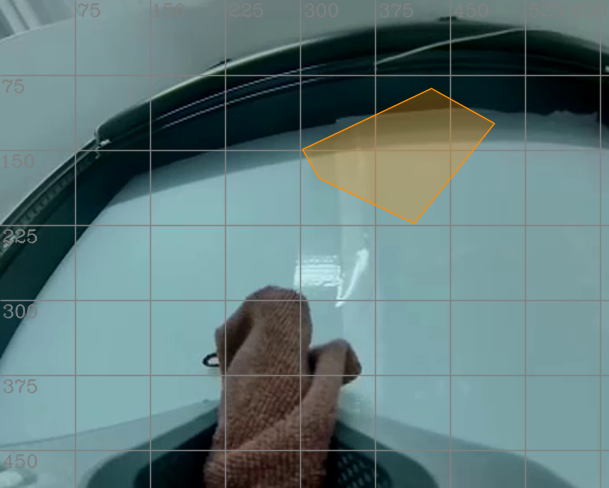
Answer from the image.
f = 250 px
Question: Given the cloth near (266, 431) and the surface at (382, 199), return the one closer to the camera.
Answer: The cloth near (266, 431).

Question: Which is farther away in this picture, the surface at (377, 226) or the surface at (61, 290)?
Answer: The surface at (61, 290).

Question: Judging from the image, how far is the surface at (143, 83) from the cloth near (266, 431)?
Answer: 82.6 cm.

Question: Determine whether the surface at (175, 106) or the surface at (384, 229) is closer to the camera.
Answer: The surface at (384, 229).

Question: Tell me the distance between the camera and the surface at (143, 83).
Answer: 56.3 cm.

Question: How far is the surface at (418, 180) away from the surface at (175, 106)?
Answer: 35.1 cm.

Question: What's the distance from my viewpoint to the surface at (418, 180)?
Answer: 21.5 cm.

